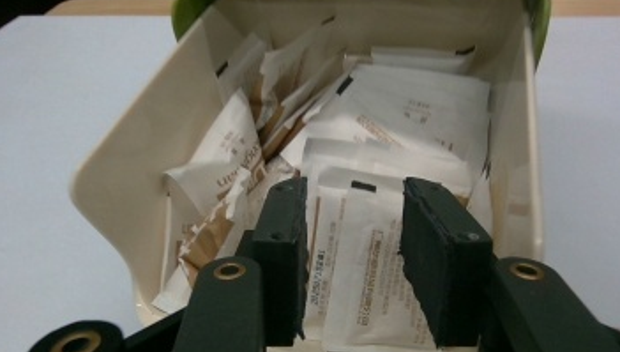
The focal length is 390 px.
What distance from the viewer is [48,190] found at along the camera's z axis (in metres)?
0.299

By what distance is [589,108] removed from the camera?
0.258 m

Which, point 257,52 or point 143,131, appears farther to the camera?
point 257,52

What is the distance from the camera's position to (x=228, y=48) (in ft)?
0.616

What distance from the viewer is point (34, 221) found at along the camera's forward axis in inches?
10.97

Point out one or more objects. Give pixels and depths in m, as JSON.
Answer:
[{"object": "box", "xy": [119, 165], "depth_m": 0.139}]

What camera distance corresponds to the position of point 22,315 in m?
0.229

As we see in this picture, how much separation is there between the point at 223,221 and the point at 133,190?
37 millimetres

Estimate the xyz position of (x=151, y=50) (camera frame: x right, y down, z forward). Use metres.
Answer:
(-0.169, -0.133, 0.417)

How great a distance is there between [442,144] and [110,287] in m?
0.205

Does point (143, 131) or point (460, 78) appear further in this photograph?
point (460, 78)

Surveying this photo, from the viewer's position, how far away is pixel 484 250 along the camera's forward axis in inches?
2.73

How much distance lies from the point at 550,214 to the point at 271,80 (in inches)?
6.68

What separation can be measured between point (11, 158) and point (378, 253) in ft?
1.121

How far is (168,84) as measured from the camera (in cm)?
15.6

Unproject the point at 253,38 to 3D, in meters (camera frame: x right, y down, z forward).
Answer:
(-0.028, -0.070, 0.197)

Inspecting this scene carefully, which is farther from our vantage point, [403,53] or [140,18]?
[140,18]

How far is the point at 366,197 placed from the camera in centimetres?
14.5
